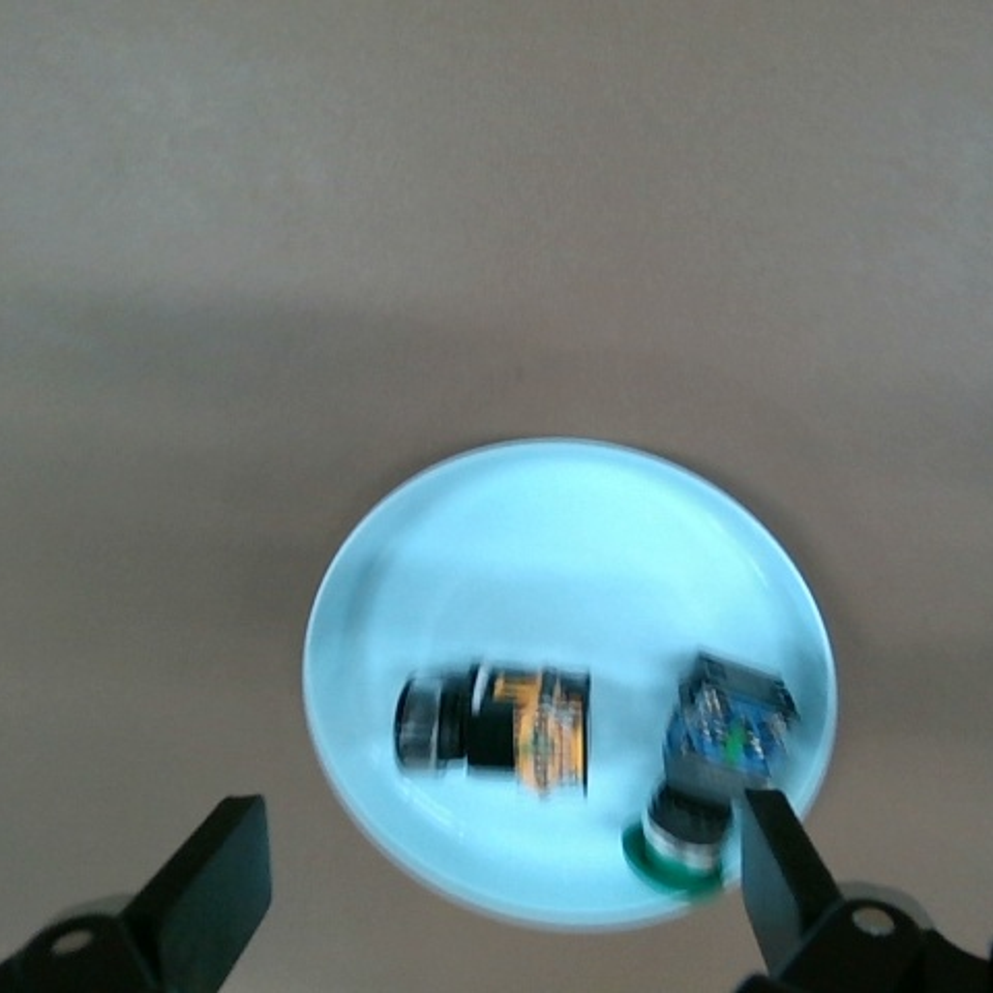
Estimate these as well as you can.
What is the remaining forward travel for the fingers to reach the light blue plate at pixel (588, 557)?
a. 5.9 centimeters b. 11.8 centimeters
b.
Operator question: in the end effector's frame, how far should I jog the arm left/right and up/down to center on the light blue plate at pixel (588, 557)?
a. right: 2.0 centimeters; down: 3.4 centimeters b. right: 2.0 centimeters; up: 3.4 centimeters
b.
